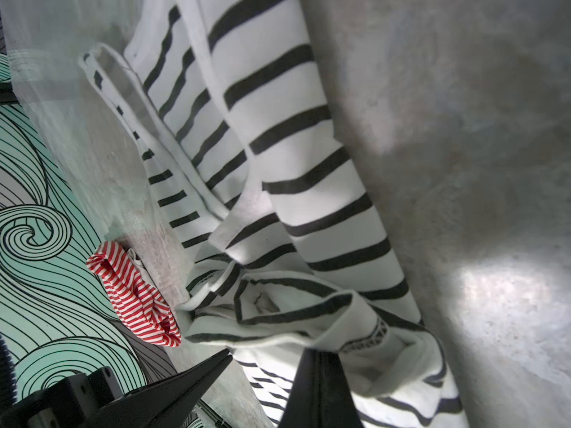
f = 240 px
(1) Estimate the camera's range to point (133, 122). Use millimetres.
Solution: It's roughly 187 mm from the lens.
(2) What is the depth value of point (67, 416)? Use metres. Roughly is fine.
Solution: I'd estimate 0.18 m.
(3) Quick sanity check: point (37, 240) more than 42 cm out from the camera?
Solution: yes
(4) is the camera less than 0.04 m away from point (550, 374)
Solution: no
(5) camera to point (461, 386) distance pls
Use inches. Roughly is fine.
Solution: Its depth is about 4 in.
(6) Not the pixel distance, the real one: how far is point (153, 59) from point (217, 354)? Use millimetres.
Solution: It's about 194 mm.
